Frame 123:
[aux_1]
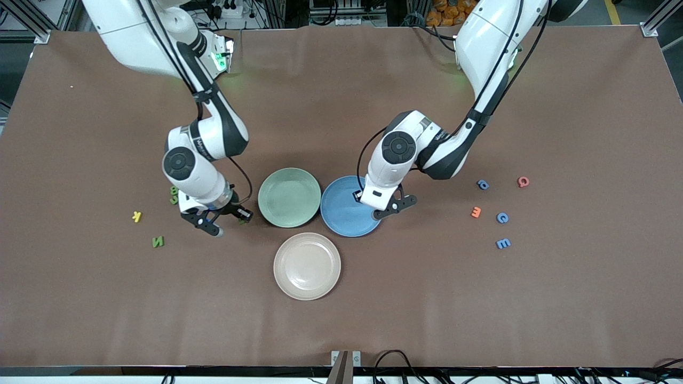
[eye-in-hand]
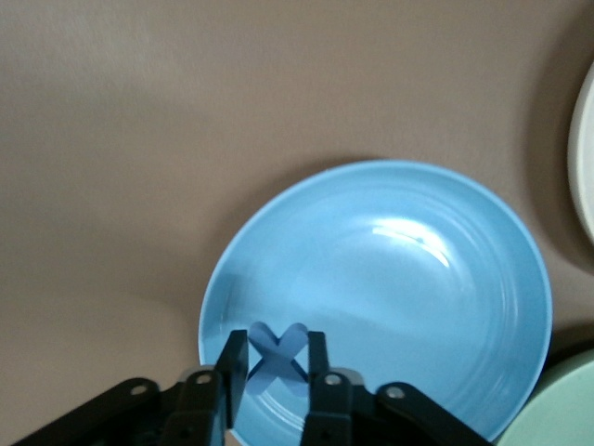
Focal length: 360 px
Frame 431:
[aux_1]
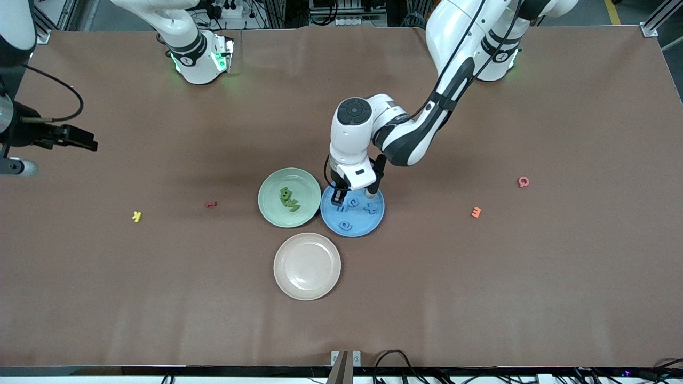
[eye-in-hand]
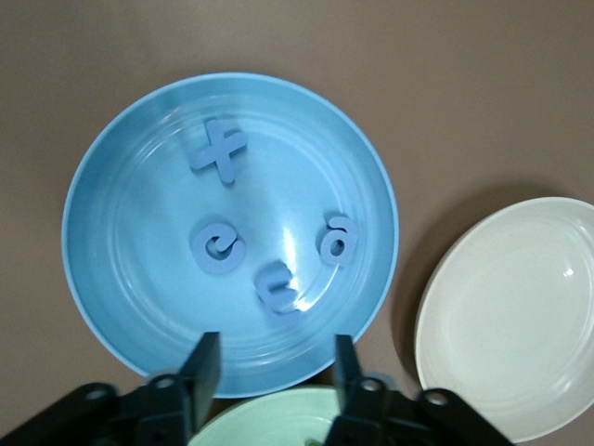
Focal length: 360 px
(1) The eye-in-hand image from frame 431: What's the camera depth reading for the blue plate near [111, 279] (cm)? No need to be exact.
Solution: About 21 cm.
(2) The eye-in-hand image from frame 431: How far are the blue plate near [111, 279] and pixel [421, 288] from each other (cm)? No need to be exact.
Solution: It's about 21 cm.
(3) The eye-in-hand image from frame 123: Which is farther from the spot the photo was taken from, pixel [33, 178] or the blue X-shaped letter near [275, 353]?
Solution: My answer is pixel [33, 178].
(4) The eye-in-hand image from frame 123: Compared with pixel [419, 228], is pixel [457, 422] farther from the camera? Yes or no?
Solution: No
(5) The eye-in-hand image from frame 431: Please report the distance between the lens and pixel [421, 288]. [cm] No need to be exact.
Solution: The camera is 27 cm from pixel [421, 288].
